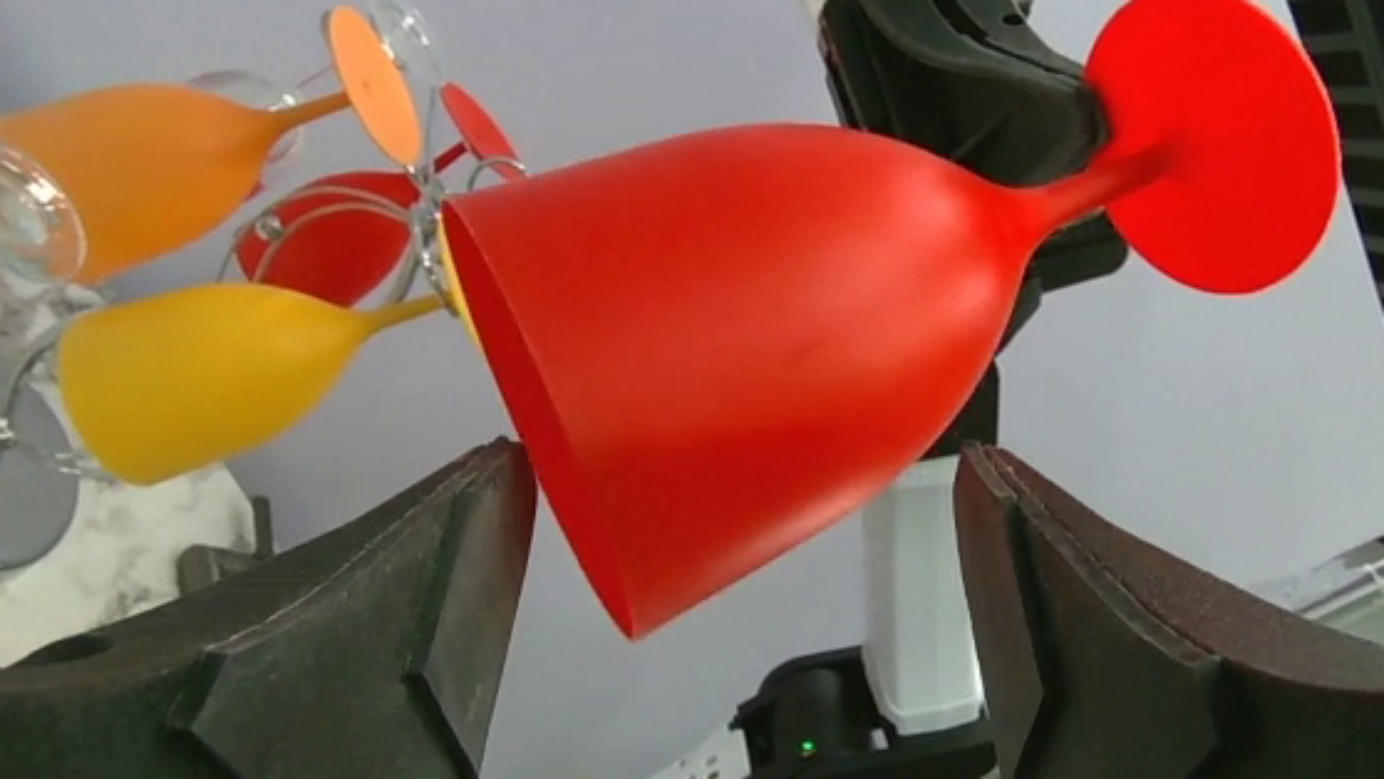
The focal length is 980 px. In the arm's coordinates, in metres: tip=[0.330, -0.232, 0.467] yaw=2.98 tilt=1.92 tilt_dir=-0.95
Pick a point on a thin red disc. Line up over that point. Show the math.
Thin red disc: pixel (1199, 73)
Where the gripper would land: (740, 467)
Gap right in the picture ~ -0.023 m (as if seen from straight overhead; perspective puts the point's pixel right of the landing spot)
Gap up in the picture ~ 0.076 m
Picture right, in the arm's axes = (cos(yaw), sin(yaw)) = (cos(2.98), sin(2.98)) = (-0.987, 0.161)
Picture up, in the arm's axes = (-sin(yaw), cos(yaw)) = (-0.161, -0.987)
Move = gap right * picture right + gap up * picture up = -0.023 * (-0.987, 0.161) + 0.076 * (-0.161, -0.987) = (0.010, -0.079) m
Goal = tip + move = (0.330, -0.232) + (0.010, -0.079) = (0.340, -0.311) m
Distance to move = sqrt(0.010**2 + (-0.079)**2) = 0.080 m
Lined up already (within 0.02 m)? 0.080 >= 0.02, so no
